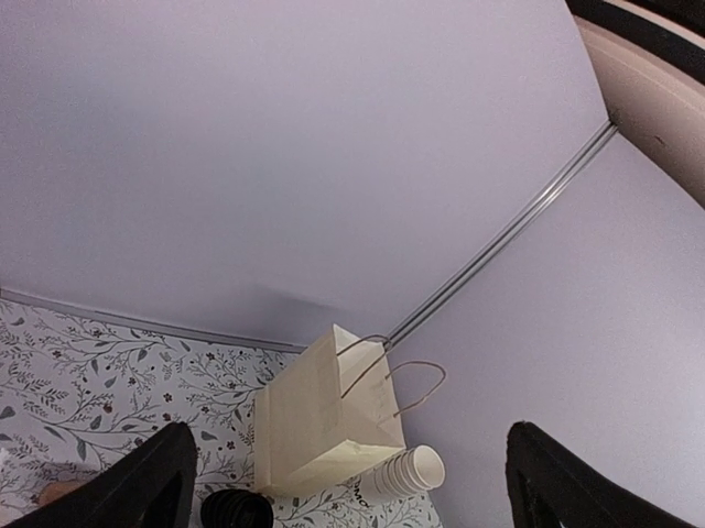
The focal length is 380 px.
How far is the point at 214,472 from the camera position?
1.774 feet

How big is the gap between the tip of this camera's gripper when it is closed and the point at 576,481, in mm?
59

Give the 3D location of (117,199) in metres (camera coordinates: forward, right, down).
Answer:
(0.480, -0.343, -0.087)

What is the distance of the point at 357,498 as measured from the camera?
679mm

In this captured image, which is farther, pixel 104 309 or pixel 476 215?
pixel 476 215

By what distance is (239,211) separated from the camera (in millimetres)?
586

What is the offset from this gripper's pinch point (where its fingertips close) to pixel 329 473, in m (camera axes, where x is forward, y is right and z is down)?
(0.428, -0.031, 0.285)

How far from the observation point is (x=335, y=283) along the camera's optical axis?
0.81m

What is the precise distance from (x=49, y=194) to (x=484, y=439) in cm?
102.0

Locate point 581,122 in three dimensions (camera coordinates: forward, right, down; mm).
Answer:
(718, 537, -315)

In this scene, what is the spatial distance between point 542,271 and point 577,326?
0.16 metres

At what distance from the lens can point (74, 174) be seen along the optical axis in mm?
420

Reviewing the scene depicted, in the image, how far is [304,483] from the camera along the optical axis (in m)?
0.55

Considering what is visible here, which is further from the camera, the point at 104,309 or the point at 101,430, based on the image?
the point at 104,309

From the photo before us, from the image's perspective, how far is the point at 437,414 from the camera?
0.93m

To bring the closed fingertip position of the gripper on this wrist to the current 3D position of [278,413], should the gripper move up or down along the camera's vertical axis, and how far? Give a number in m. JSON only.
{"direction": "down", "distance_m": 0.220}

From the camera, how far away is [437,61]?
0.51 m

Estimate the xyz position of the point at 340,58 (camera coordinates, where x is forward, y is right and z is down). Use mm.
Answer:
(460, -11, -271)

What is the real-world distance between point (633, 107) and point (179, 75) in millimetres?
888

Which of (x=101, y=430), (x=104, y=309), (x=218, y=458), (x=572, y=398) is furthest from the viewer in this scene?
(x=572, y=398)

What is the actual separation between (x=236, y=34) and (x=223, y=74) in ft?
0.18

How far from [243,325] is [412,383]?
0.51m

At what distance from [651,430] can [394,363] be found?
0.72m

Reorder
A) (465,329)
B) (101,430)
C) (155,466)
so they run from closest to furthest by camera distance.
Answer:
1. (155,466)
2. (101,430)
3. (465,329)

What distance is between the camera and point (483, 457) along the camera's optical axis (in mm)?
802

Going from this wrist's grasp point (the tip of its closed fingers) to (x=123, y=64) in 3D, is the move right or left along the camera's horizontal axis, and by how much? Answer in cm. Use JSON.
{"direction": "left", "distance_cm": 27.2}

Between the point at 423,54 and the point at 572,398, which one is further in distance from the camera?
the point at 572,398
